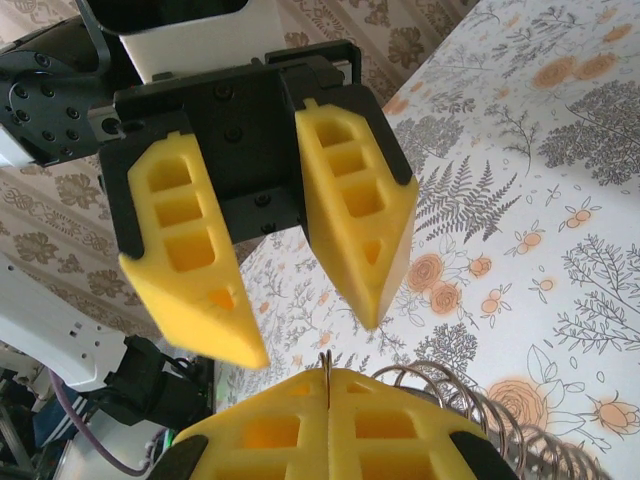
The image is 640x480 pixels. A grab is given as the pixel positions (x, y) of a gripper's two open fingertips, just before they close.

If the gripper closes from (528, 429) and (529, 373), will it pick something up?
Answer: No

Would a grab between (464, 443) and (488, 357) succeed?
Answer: Yes

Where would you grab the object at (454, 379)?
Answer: [[454, 418], [478, 361]]

